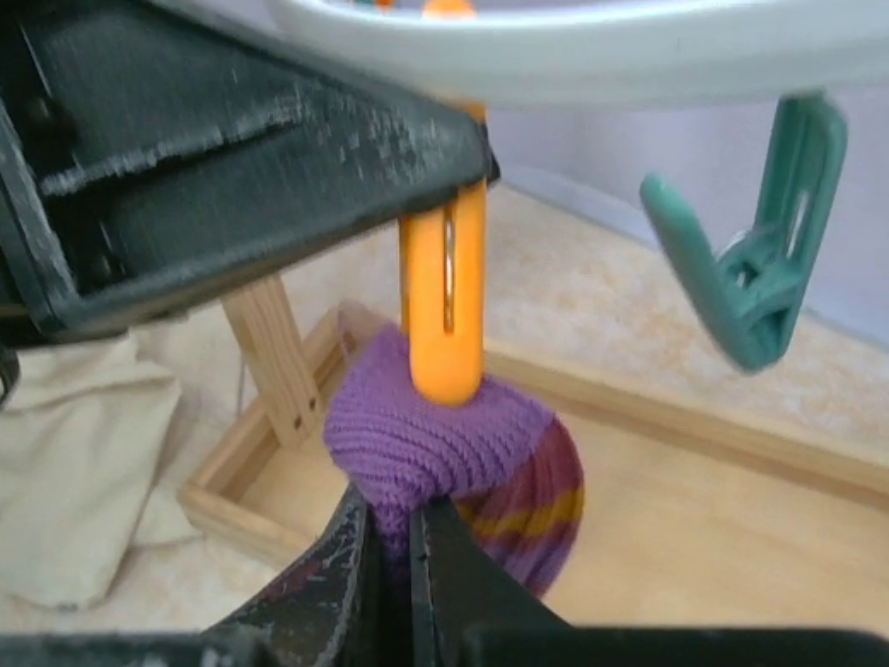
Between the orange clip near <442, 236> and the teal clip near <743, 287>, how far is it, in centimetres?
My estimate is 5.7 cm.

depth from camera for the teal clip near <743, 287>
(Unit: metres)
Its depth is about 0.136 m.

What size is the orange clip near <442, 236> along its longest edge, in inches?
around 1.5 in

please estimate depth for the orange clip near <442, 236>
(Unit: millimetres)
The camera is 141 mm from the orange clip near <442, 236>.

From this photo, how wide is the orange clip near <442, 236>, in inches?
The orange clip near <442, 236>: about 0.6 in.

